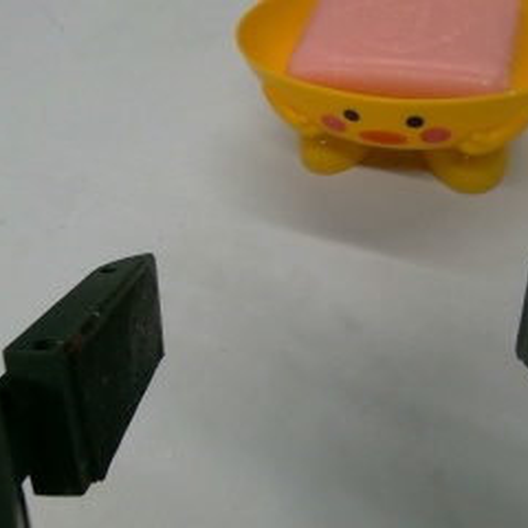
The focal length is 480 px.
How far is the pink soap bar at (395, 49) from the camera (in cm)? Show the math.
Physical span ~ 7.4 cm
Opposite edges: (295, 49), (513, 49)
Span in pixels = 513 - 295 = 218 px
Distance = focal length * physical span / span in pixels = 480 * 7.4 / 218 = 16.3 cm
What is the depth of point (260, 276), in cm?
19.3
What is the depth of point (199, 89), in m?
0.256
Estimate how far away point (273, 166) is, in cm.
22.0
